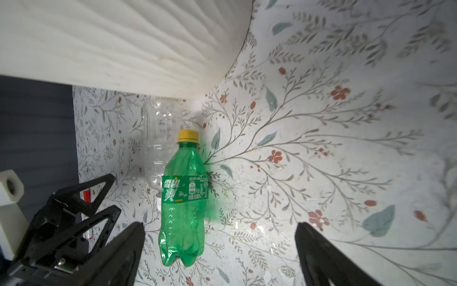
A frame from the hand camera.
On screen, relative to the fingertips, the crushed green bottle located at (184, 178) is higher.
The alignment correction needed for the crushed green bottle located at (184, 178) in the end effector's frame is 4.2 cm left and 4.2 cm down.
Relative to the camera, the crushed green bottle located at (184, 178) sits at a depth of 19.9 cm.
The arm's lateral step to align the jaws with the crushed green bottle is 4.2 cm left.
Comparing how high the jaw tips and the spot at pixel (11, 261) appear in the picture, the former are higher.
